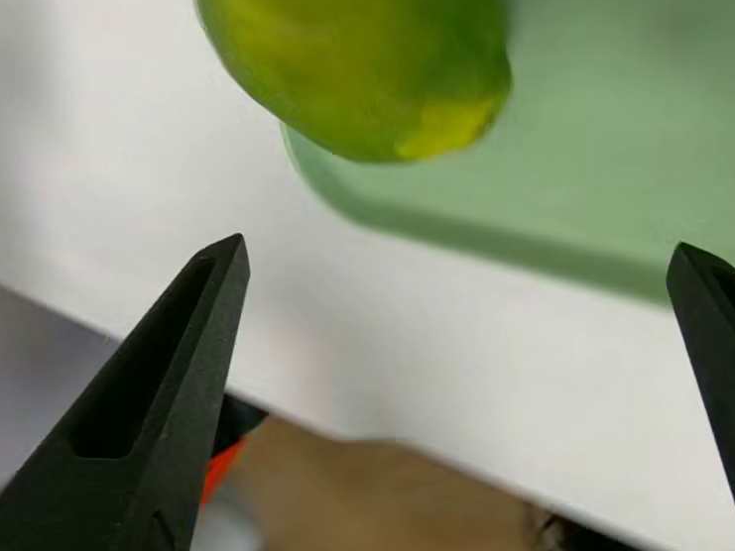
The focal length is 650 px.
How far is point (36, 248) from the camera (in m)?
0.451
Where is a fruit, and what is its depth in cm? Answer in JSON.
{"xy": [353, 18], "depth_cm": 13.3}
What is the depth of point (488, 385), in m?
0.275
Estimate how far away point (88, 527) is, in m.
0.066
